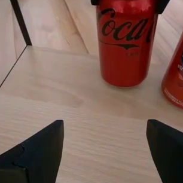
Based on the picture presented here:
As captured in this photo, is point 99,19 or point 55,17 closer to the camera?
point 99,19

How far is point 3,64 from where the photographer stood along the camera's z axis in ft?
1.186

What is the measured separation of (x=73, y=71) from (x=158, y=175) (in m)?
0.174

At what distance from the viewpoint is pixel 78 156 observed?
206mm

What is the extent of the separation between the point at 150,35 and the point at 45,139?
0.169 metres

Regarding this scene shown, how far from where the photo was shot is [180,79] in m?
0.211

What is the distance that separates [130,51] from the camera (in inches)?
8.30

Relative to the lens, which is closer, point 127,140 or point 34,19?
point 127,140

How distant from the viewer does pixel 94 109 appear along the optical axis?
24.4cm

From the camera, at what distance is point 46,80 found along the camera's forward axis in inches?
10.82

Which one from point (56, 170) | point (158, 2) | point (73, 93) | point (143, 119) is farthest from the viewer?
point (73, 93)

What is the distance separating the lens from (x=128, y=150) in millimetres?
211

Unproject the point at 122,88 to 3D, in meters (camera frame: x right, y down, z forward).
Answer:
(0.043, -0.004, 0.265)

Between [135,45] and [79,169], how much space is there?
0.463ft

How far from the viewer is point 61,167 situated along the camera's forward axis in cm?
19.9

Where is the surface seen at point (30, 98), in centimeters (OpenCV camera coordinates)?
(-8.1, 0.9, 25.5)

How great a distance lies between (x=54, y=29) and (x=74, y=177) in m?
0.334

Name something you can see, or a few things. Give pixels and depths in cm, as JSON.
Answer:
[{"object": "red Coca-Cola can", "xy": [125, 38], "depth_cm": 19.9}, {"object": "light-wood plank", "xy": [78, 104], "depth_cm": 24.9}]
